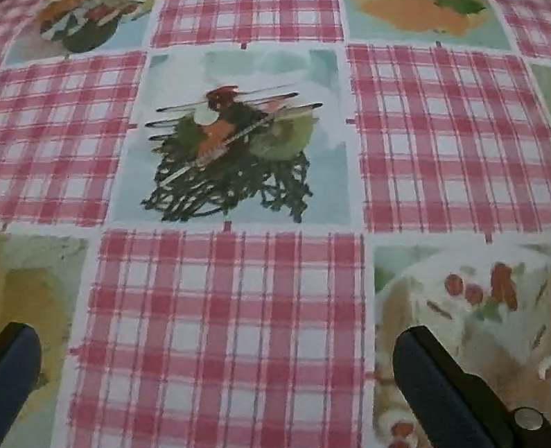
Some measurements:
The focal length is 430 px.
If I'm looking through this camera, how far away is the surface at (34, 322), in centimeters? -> 17.6 centimeters
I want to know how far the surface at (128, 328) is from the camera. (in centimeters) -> 17.5 centimeters
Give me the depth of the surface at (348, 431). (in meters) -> 0.154 meters
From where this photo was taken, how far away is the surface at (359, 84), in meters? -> 0.227 meters
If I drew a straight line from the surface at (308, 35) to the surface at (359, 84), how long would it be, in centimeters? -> 5.0 centimeters
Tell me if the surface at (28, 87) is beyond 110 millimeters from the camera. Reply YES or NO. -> YES
